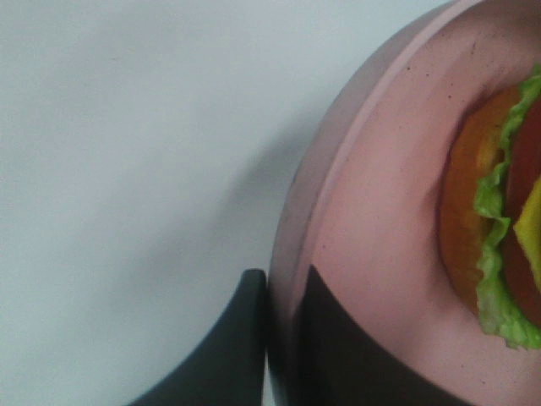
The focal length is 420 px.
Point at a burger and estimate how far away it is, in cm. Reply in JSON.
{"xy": [489, 236], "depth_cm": 13.8}
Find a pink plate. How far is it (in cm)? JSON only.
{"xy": [359, 216], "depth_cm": 13.6}
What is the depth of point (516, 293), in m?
0.140
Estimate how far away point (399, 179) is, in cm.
14.5
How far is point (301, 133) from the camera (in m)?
0.326
